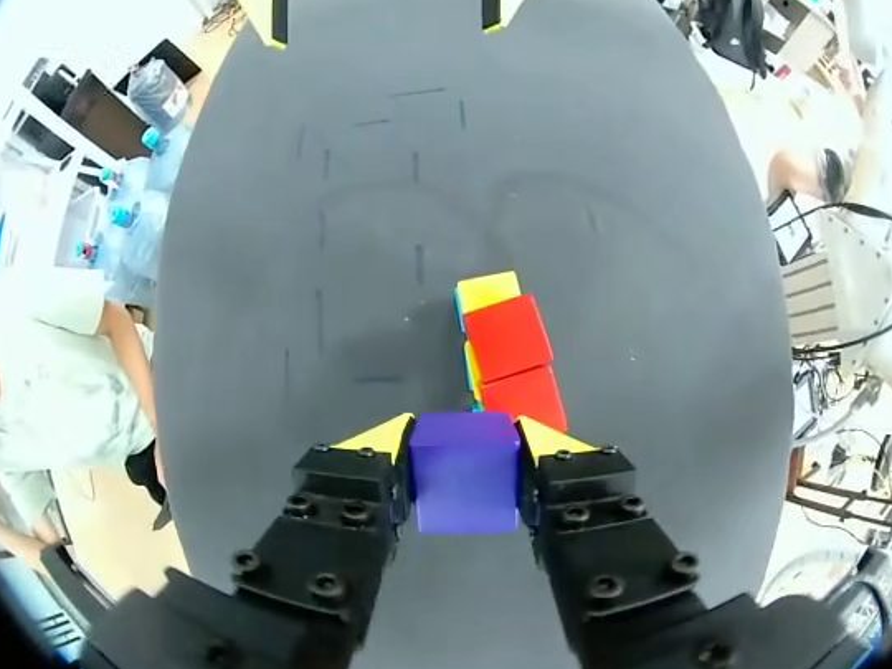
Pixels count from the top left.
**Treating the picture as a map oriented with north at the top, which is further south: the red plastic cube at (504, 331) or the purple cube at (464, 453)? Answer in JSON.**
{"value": "the purple cube"}

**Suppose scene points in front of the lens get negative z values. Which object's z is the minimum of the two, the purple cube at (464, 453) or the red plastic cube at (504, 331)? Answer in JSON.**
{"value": "the red plastic cube"}

